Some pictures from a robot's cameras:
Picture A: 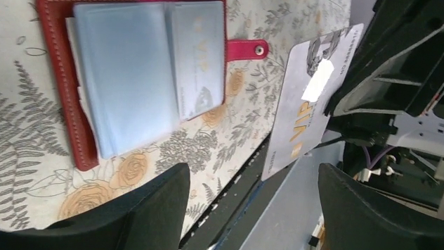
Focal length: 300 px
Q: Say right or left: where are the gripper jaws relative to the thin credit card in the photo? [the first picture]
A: left
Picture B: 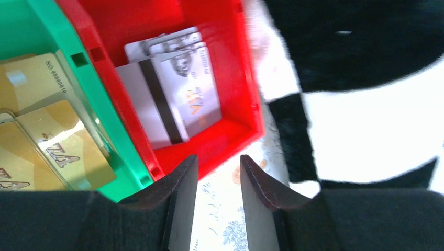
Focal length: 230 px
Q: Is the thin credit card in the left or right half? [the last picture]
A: left
